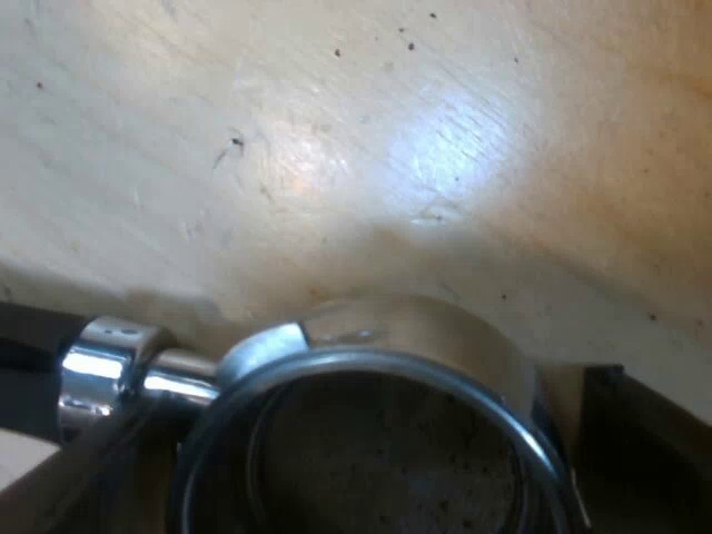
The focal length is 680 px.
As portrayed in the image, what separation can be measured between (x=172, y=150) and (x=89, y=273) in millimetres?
31

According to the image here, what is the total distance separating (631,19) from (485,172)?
2.8 cm

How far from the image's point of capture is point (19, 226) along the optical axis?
0.129 meters

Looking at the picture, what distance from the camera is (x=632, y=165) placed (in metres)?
0.099

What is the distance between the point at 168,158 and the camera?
0.384 feet

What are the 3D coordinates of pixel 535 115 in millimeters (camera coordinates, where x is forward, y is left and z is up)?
(100, -25, 24)

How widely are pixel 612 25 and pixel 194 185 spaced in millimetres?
70

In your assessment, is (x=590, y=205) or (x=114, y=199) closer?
(x=590, y=205)

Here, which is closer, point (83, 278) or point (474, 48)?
point (474, 48)

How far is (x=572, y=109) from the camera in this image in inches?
3.88

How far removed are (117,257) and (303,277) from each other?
0.118 feet

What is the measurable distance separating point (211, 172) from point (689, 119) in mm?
74

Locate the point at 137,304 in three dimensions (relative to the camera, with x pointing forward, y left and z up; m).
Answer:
(0.128, 0.043, -0.005)

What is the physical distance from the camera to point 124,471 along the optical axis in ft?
0.289

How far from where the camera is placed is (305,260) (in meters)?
0.116

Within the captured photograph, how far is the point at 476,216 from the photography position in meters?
0.107

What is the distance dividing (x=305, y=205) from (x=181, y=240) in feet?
0.081

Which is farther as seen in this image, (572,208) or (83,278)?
(83,278)

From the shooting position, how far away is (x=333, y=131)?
10.8 centimetres

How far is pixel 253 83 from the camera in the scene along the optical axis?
0.359ft

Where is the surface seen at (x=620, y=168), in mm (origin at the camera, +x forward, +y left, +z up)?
(99, -37, 16)
